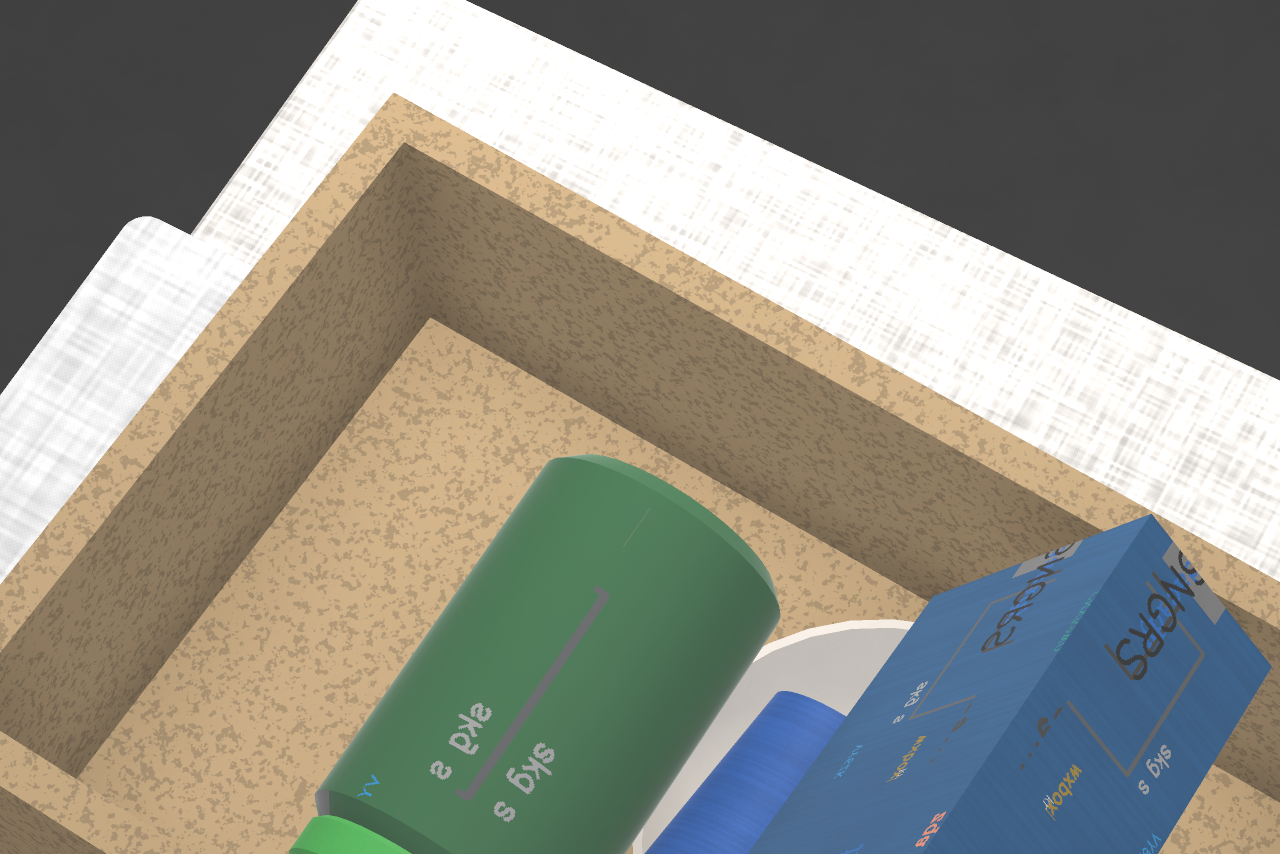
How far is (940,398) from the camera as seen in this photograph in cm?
108.1

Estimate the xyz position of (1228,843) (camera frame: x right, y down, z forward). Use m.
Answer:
(0.191, 0.135, 1.136)

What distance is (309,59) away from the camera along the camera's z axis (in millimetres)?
2378

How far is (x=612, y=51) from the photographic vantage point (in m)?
2.377

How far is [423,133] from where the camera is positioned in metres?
1.128

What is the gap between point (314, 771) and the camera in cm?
115.4

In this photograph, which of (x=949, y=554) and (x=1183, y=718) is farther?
(x=949, y=554)

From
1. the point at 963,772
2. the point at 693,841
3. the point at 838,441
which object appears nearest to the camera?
the point at 963,772

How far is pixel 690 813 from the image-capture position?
1.049 metres

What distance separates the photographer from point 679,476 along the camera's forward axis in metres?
1.201

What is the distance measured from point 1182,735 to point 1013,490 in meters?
0.113

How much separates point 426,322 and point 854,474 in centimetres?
18.3

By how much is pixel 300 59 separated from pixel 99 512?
1340mm

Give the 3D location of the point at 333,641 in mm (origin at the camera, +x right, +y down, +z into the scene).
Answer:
(-103, 72, 1175)

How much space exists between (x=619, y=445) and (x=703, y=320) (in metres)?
0.114

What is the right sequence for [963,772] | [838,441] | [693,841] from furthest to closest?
[838,441] > [693,841] > [963,772]

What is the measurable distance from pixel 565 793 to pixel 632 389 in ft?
0.739

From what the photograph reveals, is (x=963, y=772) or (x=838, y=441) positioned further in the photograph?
(x=838, y=441)

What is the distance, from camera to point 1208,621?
1.011 metres

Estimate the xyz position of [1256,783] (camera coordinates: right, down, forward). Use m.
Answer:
(0.201, 0.116, 1.141)

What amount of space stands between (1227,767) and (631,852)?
0.647 feet

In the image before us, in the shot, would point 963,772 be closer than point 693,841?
Yes

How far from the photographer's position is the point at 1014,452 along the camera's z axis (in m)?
1.072
